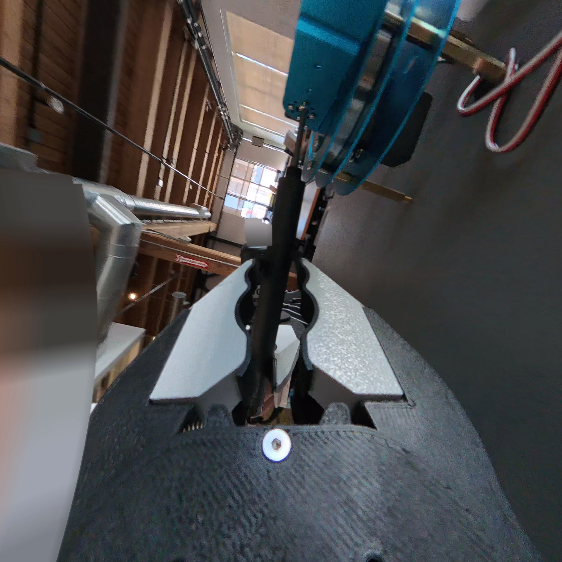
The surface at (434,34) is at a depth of 4 in.
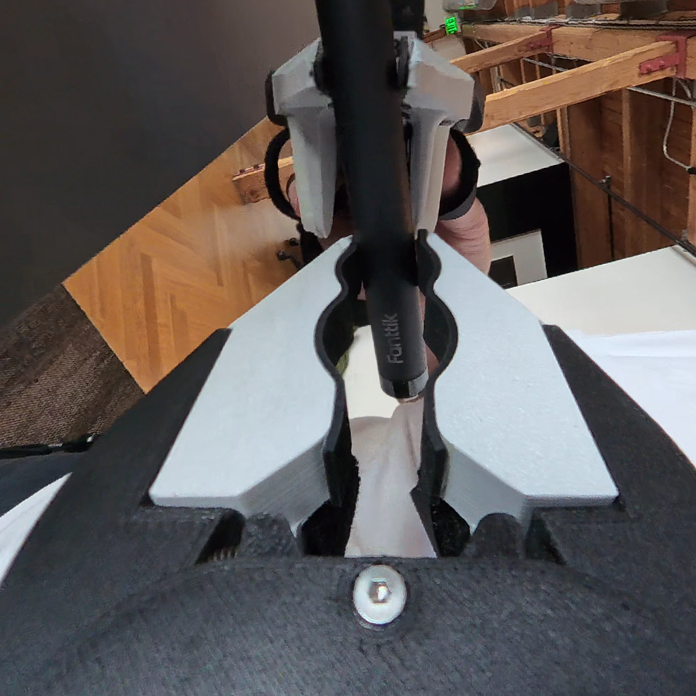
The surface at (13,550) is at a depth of 11 in.
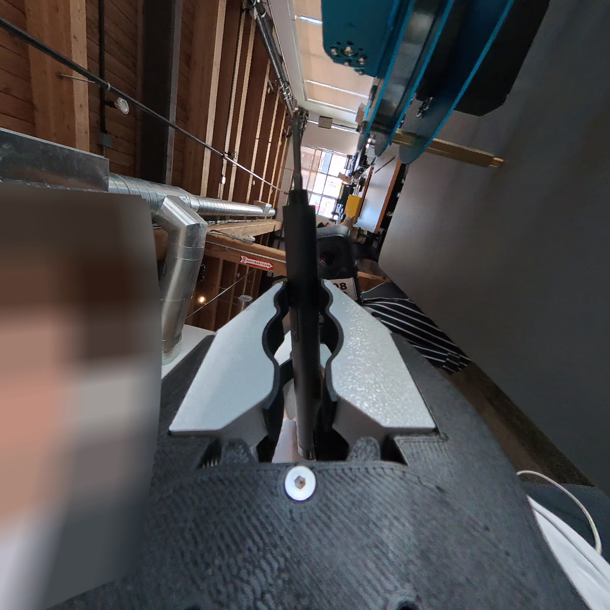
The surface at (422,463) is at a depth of 2 in.
